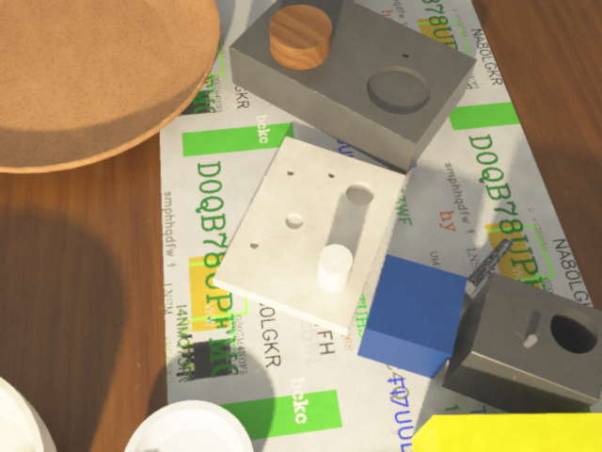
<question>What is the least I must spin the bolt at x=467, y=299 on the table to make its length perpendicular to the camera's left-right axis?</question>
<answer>41°</answer>
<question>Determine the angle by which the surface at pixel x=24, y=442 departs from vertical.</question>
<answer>90°</answer>
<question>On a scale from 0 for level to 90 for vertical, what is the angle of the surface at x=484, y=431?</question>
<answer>0°</answer>
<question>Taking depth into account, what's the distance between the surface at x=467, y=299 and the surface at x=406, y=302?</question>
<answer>0.06 m</answer>
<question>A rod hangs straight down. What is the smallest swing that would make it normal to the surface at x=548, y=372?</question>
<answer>0°</answer>
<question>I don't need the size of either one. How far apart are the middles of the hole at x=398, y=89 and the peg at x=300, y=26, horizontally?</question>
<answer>0.08 m</answer>
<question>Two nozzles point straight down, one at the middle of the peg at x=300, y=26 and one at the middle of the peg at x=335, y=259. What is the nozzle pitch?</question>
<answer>0.18 m</answer>
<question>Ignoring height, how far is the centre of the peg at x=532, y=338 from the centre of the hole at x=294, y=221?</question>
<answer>0.16 m</answer>
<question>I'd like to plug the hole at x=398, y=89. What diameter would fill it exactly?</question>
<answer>0.05 m</answer>
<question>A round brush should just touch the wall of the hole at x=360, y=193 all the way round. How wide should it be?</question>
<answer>0.02 m</answer>
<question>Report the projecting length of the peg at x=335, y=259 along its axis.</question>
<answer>0.03 m</answer>
